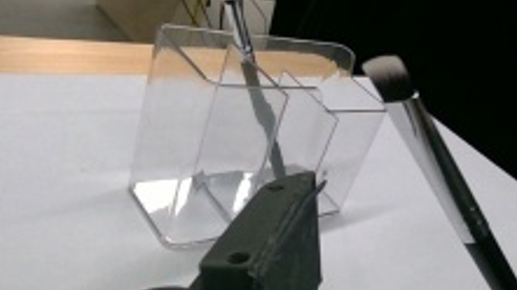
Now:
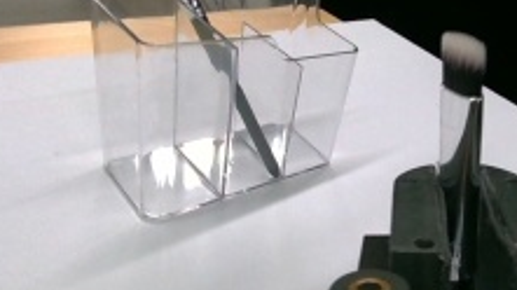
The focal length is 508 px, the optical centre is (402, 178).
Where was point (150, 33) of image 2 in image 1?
[207, 70]
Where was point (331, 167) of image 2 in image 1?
[341, 214]
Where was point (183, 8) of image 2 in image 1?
[236, 50]
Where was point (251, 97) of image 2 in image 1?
[283, 139]
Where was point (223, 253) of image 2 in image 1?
hidden
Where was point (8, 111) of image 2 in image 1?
[36, 121]
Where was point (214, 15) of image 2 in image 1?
[257, 59]
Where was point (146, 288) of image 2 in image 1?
out of view
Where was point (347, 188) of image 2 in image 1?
[355, 236]
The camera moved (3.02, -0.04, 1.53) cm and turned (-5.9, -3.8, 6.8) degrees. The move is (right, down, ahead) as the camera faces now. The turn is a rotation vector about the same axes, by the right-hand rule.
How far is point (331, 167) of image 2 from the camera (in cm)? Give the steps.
In image 1: (341, 214)
Lens distortion: small
Without the rotation = (341, 214) rotated by (5.9, 3.8, -6.8) degrees = (377, 167)
Parallax in x = 377 - 331 = 46 px
Pixels from centre = 377 - 402 = -25 px
Depth = (focal length * move right - pixels from centre * move ahead) / parallax = (508 * 3.02 - (-25) * 1.53) / 46 = (1534.16 - (-38.25)) / 46 = 1572.41 / 46 = 34.2 cm
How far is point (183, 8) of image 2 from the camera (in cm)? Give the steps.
In image 1: (236, 50)
Lens distortion: small
Without the rotation = (236, 50) rotated by (5.9, 3.8, -6.8) degrees = (251, 15)
Parallax in x = 251 - 183 = 68 px
Pixels from centre = 251 - 402 = -151 px
Depth = (focal length * move right - pixels from centre * move ahead) / parallax = (508 * 3.02 - (-151) * 1.53) / 68 = (1534.16 - (-231.03)) / 68 = 1765.19 / 68 = 26.0 cm
